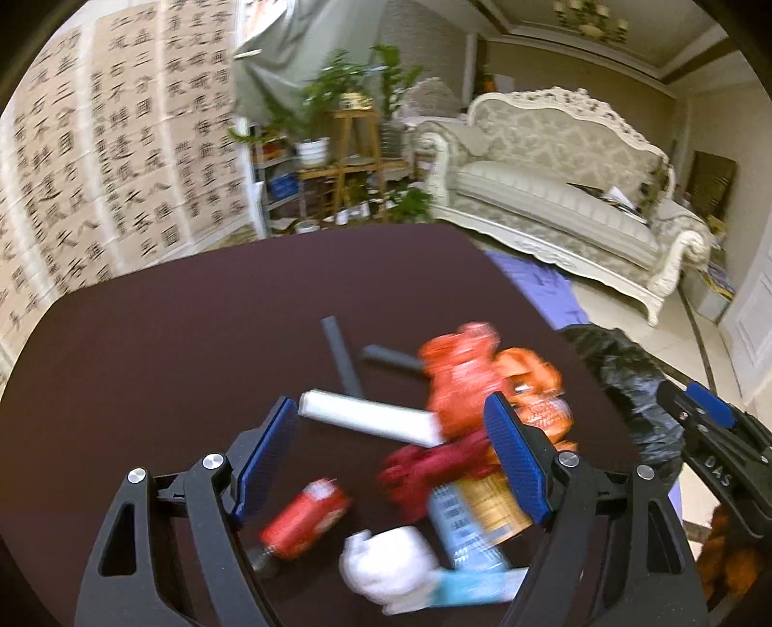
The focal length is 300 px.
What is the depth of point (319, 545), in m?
0.13
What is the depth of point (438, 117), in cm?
255.4
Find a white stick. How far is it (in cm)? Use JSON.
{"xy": [366, 417], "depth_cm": 18.2}
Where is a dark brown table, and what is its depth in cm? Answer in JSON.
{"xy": [192, 328], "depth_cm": 24.5}
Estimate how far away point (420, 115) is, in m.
2.60
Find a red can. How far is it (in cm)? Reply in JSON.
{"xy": [303, 519], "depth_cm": 12.1}
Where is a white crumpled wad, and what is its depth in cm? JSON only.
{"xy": [391, 568], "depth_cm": 9.8}
